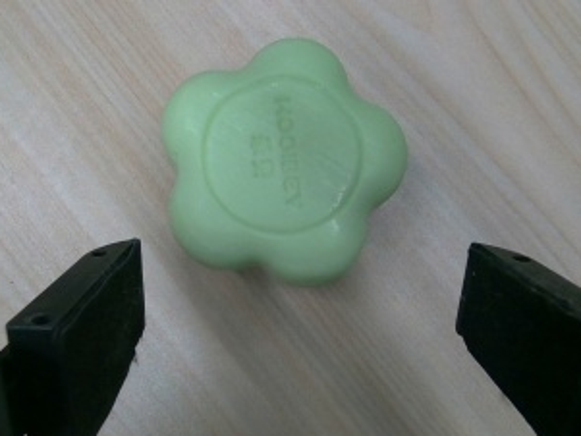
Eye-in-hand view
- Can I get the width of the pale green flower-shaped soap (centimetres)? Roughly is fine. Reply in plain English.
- That'd be about 6 centimetres.
